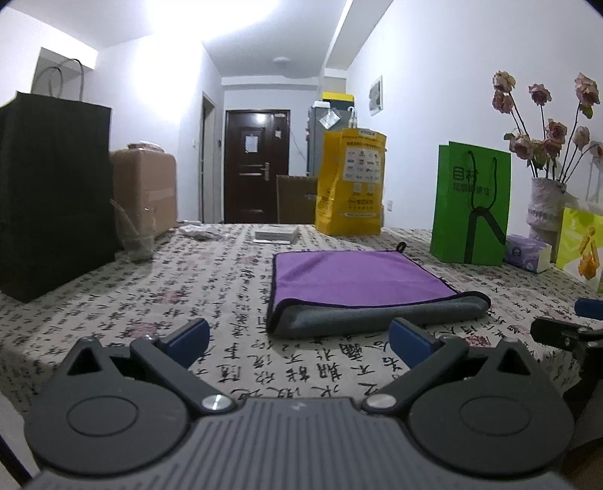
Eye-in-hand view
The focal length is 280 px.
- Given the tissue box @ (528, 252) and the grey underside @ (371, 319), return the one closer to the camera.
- the grey underside
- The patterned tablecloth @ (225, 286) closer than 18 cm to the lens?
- no
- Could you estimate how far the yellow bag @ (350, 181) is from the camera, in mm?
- 737 mm
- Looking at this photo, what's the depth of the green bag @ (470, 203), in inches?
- 20.8 in
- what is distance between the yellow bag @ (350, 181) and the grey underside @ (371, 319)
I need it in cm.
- 51.9 cm
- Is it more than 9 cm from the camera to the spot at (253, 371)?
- yes
